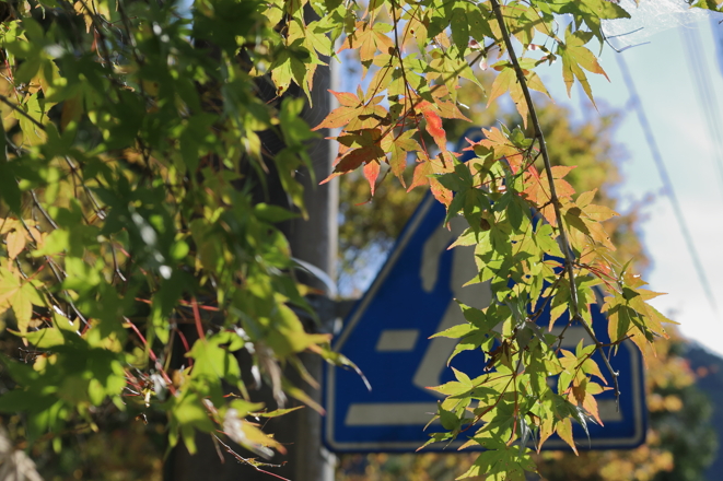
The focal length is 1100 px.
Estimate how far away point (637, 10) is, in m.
2.016
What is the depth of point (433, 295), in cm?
281.2
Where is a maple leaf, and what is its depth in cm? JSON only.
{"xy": [8, 465], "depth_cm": 123.2}
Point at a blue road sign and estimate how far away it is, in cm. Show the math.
Position in the image: (426, 360)
Edges: (342, 330), (643, 397)
Apparent size = √((643 - 342)² + (397 - 330)²) = 308 px
Real size ≈ 76.9 cm
Depth = focal length × real size / apparent size = 1100 × 76.9 / 308 = 274.6 cm
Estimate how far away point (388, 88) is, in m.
1.973
